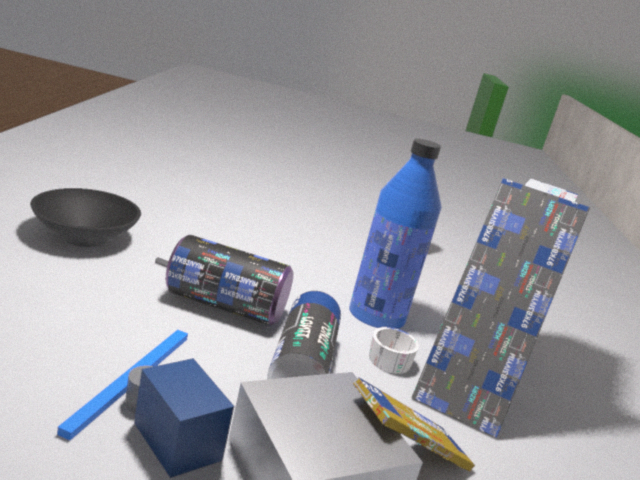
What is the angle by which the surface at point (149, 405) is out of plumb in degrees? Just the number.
0
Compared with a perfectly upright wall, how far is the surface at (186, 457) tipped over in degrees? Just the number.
0
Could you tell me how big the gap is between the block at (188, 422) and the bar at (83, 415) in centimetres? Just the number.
2.6
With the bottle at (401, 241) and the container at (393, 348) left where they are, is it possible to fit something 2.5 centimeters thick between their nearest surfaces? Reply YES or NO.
YES.
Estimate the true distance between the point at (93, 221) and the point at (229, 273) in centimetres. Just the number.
24.2
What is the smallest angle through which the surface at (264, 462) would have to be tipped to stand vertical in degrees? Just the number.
0
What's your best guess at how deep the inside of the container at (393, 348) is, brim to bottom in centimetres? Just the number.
2.3
